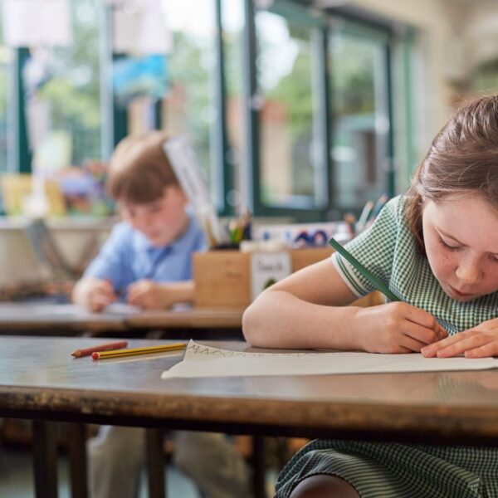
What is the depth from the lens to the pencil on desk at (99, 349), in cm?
111.3
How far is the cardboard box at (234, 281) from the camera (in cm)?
212.3
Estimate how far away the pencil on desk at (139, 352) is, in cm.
107.1
